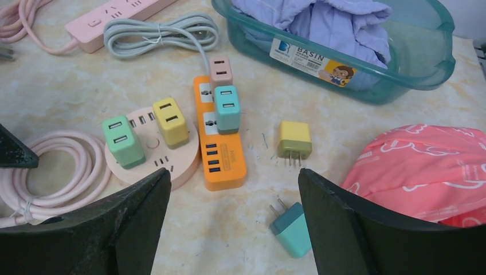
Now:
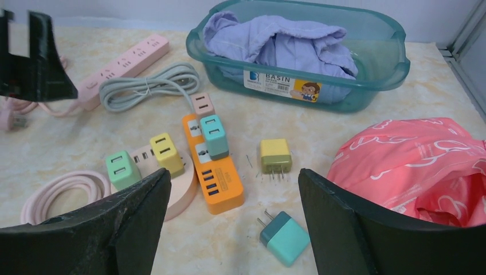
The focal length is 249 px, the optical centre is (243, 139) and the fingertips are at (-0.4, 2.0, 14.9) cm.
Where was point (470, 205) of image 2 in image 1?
out of view
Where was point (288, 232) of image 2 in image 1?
[302, 225]
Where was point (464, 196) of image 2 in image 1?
out of view
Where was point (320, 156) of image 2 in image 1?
[338, 146]
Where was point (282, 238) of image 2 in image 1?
[297, 230]
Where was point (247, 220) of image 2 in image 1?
[258, 204]
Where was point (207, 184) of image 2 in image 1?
[209, 159]
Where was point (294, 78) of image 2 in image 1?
[328, 57]
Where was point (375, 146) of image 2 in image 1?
[411, 154]
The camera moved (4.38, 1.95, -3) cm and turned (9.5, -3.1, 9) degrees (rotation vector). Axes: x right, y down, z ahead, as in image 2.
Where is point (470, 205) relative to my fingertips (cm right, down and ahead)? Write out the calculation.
Match in image 1: out of view, so can't triangulate
Estimated depth ≈ 21.3 cm
Right of the camera ≈ 19.7 cm
Down from the camera ≈ 5.8 cm
Offset = (right, down, depth) − fingertips = (19.7, 5.8, 21.3) − (-0.4, 2.0, 14.9) = (20.1, 3.8, 6.4) cm
Between the fingers? no
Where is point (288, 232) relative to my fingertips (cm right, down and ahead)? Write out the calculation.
Match in image 1: (302, 225)
Lens distortion: small
With the camera's turn undone = (302, 225) rotated by (-9.5, 3.1, -9) degrees = (339, 264)
Disparity in x = 339 − 288 = 51 px
Pixels from centre = 339 − 243 = 96 px
Depth = (focal length × move right − pixels from centre × move ahead) ÷ disparity = (249 × 4.38 − 96 × (-3)) ÷ 51 = (1090.62 − (-288)) ÷ 51 = 1378.62 ÷ 51 = 27.0 cm
Right of the camera = (x − centre x) × depth ÷ focal length = (288 − 243) × 27.0 ÷ 249 = 4.9 cm
Down from the camera = (y − centre y) × depth ÷ focal length = (232 − 139) × 27.0 ÷ 249 = 10.1 cm
Offset = (right, down, depth) − fingertips = (4.9, 10.1, 27.0) − (-0.4, 2.0, 14.9) = (5.3, 8.1, 12.1) cm
Between the fingers? no
